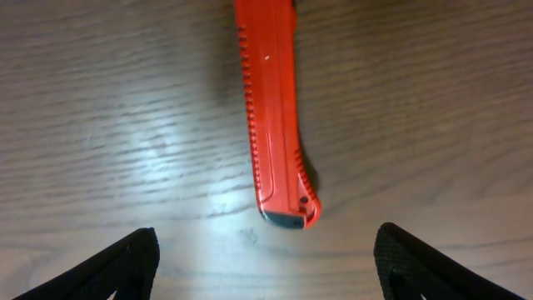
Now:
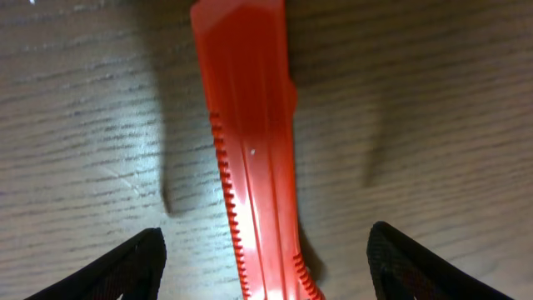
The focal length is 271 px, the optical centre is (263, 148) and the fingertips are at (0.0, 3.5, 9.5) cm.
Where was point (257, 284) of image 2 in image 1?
[267, 178]
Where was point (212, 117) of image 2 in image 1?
[240, 31]
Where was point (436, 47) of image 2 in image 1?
out of view
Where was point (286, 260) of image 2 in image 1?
[289, 154]
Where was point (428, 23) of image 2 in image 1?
out of view
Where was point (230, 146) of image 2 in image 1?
[251, 54]
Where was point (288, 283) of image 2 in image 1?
[290, 177]
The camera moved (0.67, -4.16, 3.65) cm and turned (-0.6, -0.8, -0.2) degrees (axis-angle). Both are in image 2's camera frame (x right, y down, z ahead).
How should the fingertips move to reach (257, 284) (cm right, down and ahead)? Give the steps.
In image 1: (267, 178)
Lens distortion: small
With the camera's turn undone = (267, 178) rotated by (0.6, 0.8, 0.2) degrees = (271, 175)
Disparity in y = 175 − 284 = -109 px
Pixels from centre = 175 − 148 = 27 px
Depth = (focal length × move down − pixels from centre × move ahead) ÷ disparity = (271 × (-4.16) − 27 × 3.65) ÷ (-109) = (-1127.36 − 98.55) ÷ (-109) = -1225.91 ÷ (-109) = 11.2 cm
Right of the camera = (x − centre x) × depth ÷ focal length = (257 − 263) × 11.2 ÷ 271 = -0.2 cm
Down from the camera = (y − centre y) × depth ÷ focal length = (284 − 148) × 11.2 ÷ 271 = 5.6 cm
From the fingertips = (right, down, depth) − fingertips = (-0.2, 5.6, 11.2) − (0.0, 3.5, 9.5) = (-0.2, 2.1, 1.7) cm
Between the fingers? no
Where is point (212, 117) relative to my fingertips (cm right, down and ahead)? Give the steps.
In image 1: (240, 31)
Lens distortion: small
With the camera's turn undone = (240, 31) rotated by (0.6, 0.8, 0.2) degrees = (244, 28)
Disparity in y = 28 − 117 = -89 px
Pixels from centre = 28 − 148 = -120 px
Depth = (focal length × move down − pixels from centre × move ahead) ÷ disparity = (271 × (-4.16) − (-120) × 3.65) ÷ (-89) = (-1127.36 − (-438)) ÷ (-89) = -689.36 ÷ (-89) = 7.7 cm
Right of the camera = (x − centre x) × depth ÷ focal length = (212 − 263) × 7.7 ÷ 271 = -1.4 cm
Down from the camera = (y − centre y) × depth ÷ focal length = (117 − 148) × 7.7 ÷ 271 = -0.9 cm
From the fingertips = (right, down, depth) − fingertips = (-1.4, -0.9, 7.7) − (0.0, 3.5, 9.5) = (-1.4, -4.4, -1.8) cm
Between the fingers? no
